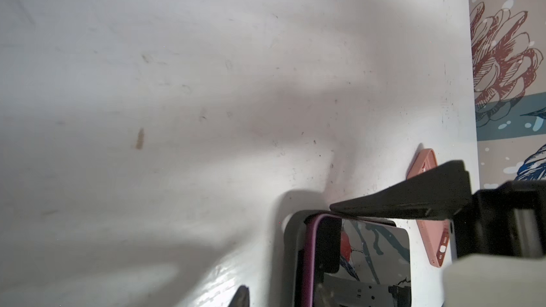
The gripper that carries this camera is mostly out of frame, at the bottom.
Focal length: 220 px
From fingertips to the phone case at (439, 242), what's the distance?
Answer:
About 33.6 cm straight-line.
